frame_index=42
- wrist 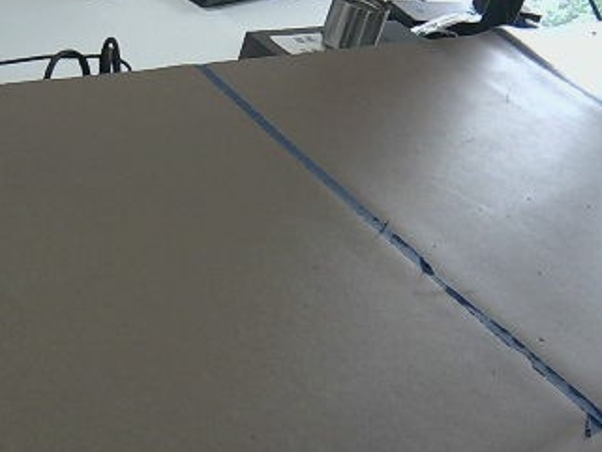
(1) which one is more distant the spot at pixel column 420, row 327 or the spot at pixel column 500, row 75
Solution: the spot at pixel column 500, row 75
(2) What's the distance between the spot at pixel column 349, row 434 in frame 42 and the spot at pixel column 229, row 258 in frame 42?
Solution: 0.135 m
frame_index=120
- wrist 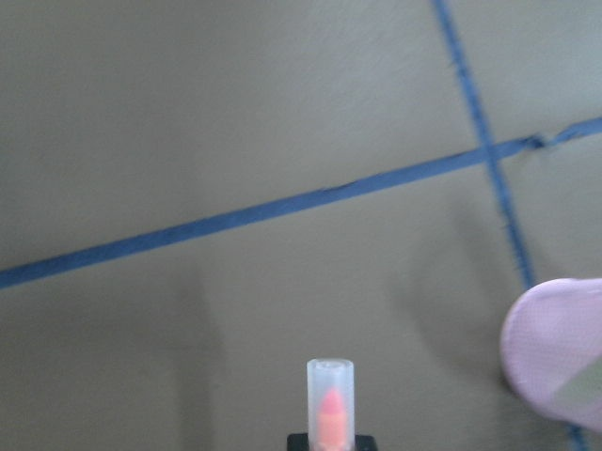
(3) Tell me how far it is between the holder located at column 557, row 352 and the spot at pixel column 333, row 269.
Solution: 0.127 m
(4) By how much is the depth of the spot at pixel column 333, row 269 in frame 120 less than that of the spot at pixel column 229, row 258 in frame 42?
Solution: 0.279 m
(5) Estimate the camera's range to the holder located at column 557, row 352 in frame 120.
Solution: 0.232 m
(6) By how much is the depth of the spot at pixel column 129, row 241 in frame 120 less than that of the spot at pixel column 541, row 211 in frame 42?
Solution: 0.451 m
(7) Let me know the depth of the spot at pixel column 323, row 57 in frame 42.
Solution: 0.793 m
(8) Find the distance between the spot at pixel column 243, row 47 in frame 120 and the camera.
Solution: 0.250 m
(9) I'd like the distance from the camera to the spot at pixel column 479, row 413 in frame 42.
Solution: 0.475 m
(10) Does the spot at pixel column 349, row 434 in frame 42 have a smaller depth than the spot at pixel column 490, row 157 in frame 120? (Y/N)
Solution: N
